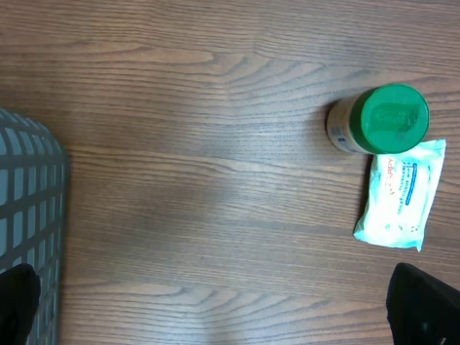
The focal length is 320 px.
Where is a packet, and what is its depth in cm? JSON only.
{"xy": [405, 173], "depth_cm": 35.3}
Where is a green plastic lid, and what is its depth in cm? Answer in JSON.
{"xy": [390, 115], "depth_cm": 29.1}
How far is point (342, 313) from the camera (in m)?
0.393
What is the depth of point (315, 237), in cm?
38.6
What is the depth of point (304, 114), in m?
0.376
